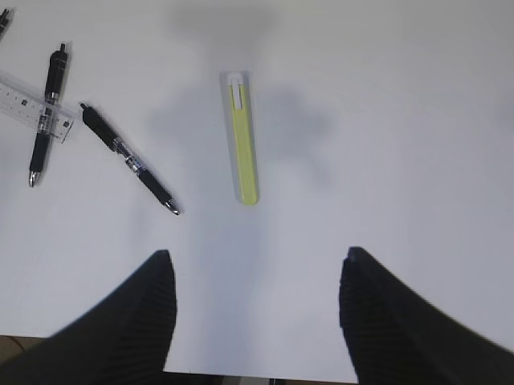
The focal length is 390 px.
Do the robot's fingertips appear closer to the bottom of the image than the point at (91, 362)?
no

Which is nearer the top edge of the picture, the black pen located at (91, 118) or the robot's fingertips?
the black pen located at (91, 118)

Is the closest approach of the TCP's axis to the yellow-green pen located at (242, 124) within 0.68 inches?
no

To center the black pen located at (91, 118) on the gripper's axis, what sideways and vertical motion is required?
6.1 inches left, then 1.4 inches down

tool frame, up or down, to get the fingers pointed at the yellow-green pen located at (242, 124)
down

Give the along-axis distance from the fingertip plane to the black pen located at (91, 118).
11.2 inches

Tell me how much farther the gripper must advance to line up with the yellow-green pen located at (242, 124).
10.3 inches

